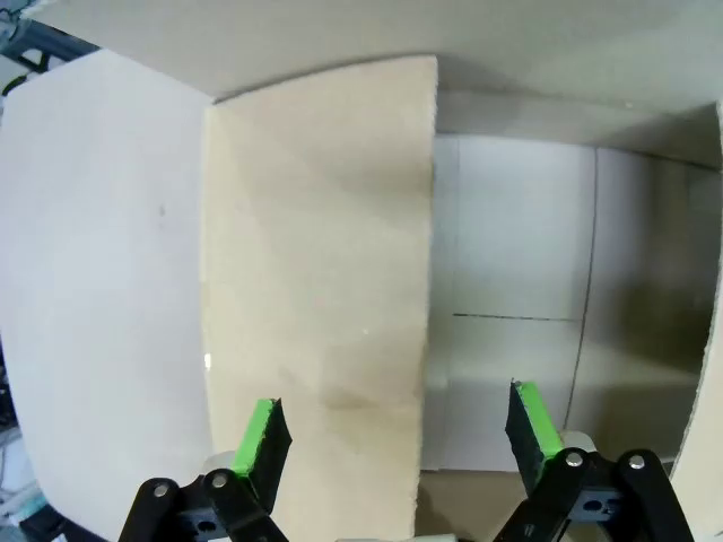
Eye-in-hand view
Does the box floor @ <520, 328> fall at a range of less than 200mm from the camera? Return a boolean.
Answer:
false
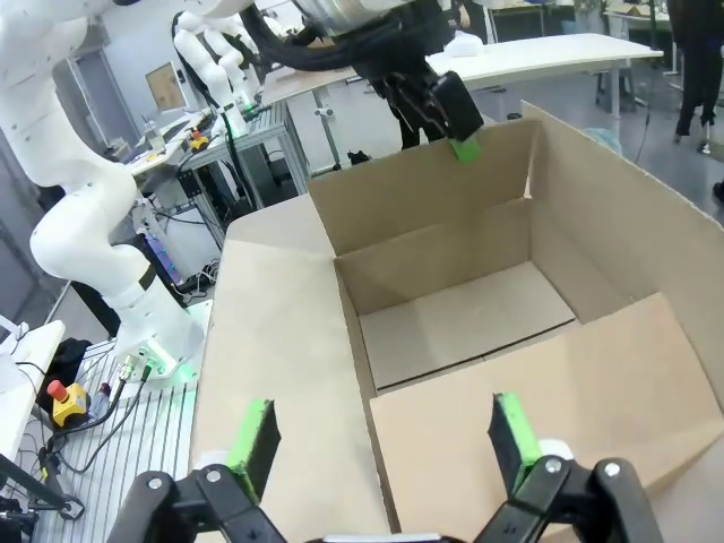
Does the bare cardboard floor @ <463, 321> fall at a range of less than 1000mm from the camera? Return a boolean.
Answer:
true
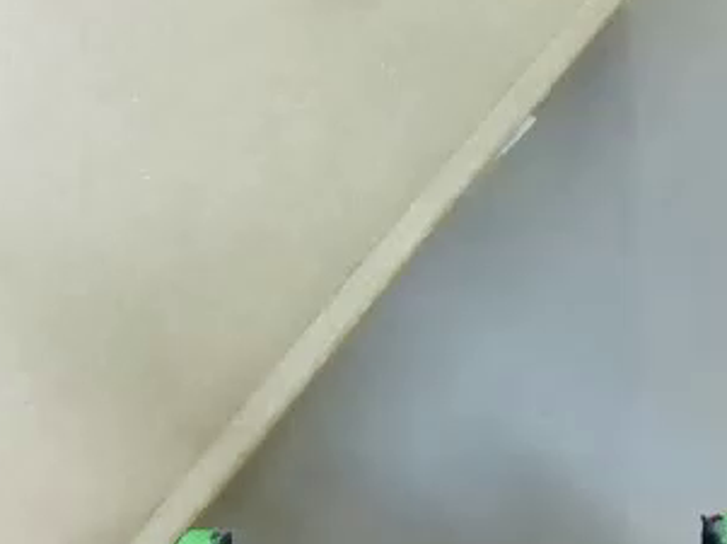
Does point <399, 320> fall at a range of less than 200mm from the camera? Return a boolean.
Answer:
false
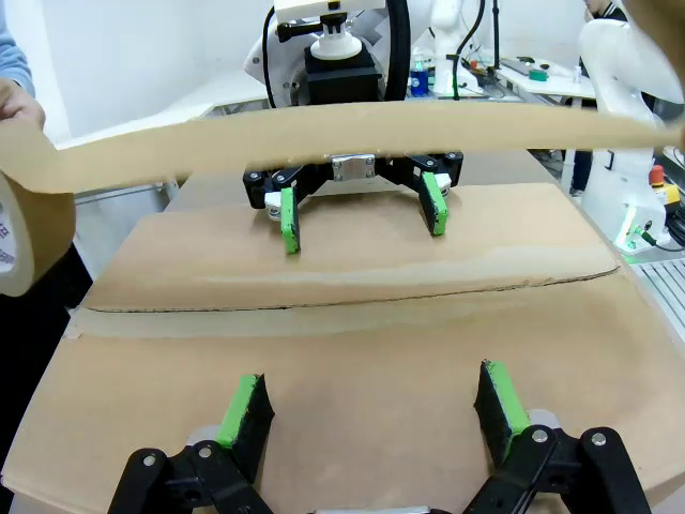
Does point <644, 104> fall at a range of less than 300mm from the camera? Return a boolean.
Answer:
false
